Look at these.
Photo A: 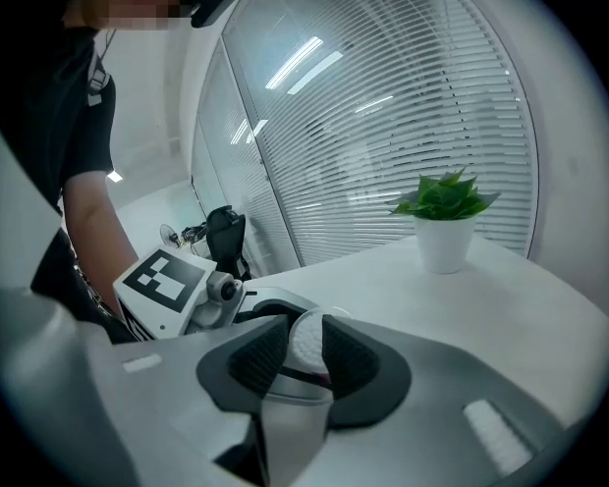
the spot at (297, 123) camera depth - 0.54 m
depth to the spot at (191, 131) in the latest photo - 1.60 m
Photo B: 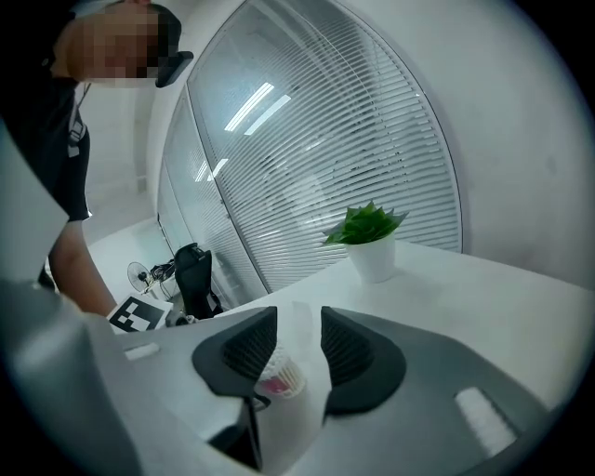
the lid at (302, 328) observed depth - 0.23 m
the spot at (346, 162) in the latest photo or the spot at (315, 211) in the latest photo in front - The spot at (346, 162) in the latest photo
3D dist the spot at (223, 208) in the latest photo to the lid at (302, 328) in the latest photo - 0.92 m
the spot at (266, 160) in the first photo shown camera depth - 0.80 m
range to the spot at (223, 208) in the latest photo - 0.89 m
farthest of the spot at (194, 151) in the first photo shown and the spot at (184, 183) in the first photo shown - The spot at (184, 183) in the first photo shown
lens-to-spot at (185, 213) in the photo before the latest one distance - 3.05 m
